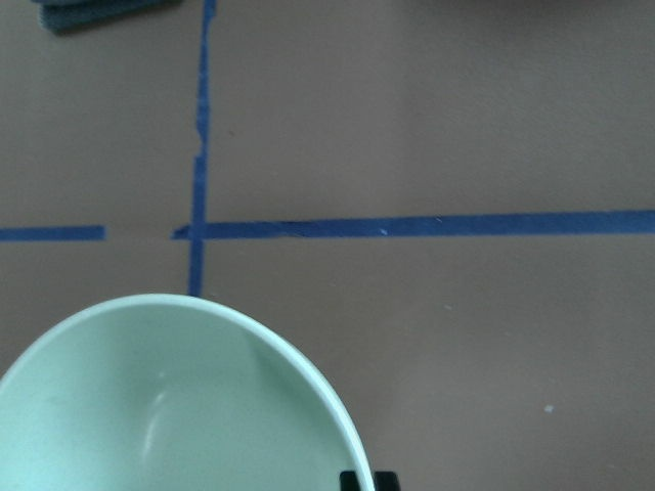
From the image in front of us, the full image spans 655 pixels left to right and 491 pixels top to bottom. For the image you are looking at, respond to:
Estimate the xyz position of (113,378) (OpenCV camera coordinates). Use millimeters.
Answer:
(-85, 53, 186)

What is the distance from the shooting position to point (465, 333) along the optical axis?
220 mm

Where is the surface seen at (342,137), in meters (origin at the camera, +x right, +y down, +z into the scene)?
(0.007, -0.057, 0.252)

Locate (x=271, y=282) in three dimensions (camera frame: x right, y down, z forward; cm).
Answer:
(-3.1, 2.1, 25.9)

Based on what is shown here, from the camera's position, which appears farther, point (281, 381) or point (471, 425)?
point (471, 425)

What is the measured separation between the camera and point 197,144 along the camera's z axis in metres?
0.286

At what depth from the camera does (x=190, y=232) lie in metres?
0.282

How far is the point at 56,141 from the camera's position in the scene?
330 mm

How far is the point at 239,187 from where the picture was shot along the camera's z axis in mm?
272

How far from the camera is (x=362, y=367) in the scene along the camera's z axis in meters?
0.236

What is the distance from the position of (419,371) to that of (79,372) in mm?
146

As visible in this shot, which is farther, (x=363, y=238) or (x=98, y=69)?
(x=98, y=69)

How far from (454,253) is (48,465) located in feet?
0.628

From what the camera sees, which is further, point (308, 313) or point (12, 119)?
point (12, 119)

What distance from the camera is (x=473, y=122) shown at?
0.750ft

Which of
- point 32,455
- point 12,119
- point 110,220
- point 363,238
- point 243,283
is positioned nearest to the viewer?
point 32,455

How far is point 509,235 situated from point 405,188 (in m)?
0.054

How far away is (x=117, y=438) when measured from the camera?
0.191 m

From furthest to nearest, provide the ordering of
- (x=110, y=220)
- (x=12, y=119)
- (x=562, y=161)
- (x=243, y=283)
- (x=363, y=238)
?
1. (x=12, y=119)
2. (x=110, y=220)
3. (x=243, y=283)
4. (x=363, y=238)
5. (x=562, y=161)

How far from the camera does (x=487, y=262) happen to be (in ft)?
0.722

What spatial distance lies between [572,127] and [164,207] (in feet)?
0.743

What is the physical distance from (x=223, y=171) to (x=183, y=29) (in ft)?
0.330

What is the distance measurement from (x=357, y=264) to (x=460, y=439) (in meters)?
0.095
